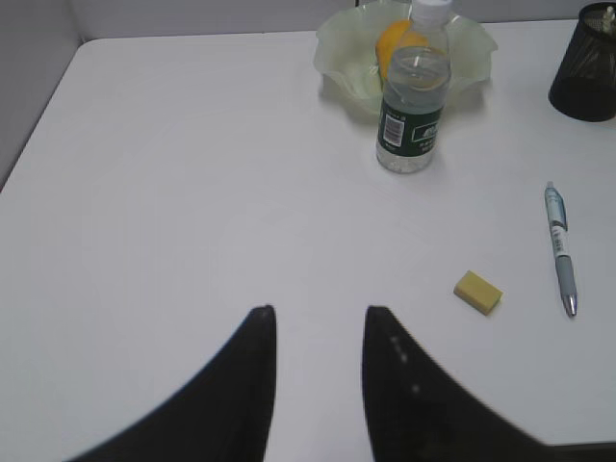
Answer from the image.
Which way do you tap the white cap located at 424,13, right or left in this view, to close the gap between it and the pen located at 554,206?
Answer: right
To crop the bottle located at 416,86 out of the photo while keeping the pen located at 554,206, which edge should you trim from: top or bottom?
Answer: top
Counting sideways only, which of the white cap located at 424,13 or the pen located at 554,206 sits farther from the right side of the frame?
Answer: the white cap
